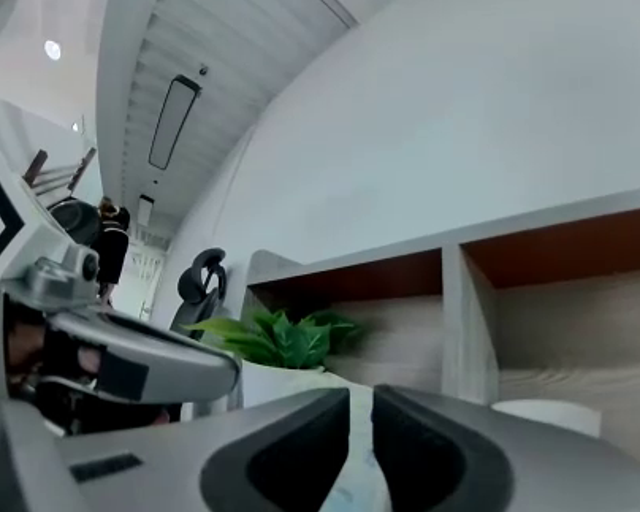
Q: From this vantage point, how far off is the spot at (533, 179)?
[A] 91.4 centimetres
[B] 22.0 centimetres
[C] 44.8 centimetres
A: B
Q: what is distance of the spot at (488, 281) to the camera
[A] 30.0 centimetres
[B] 19.1 centimetres
A: B
Q: Please tell me the depth of the spot at (259, 233) as seen from the camera.
[A] 152.5 centimetres
[B] 79.1 centimetres
[C] 41.1 centimetres
A: B
Q: Any idea how far the spot at (401, 230) is from the spot at (194, 114)?
[A] 126.0 centimetres
[B] 244.4 centimetres
A: B
Q: Camera distance of the spot at (238, 122)?
[A] 53.6 centimetres
[B] 392.1 centimetres
[C] 201.9 centimetres
[D] 104.0 centimetres
A: C
Q: Depth order question: does the spot at (194, 114) come after the spot at (457, 246) going away from the camera?
[A] Yes
[B] No
A: A
Q: Could you check if the spot at (401, 230) is closer to the camera than 65 centimetres?
[A] No
[B] Yes
A: B
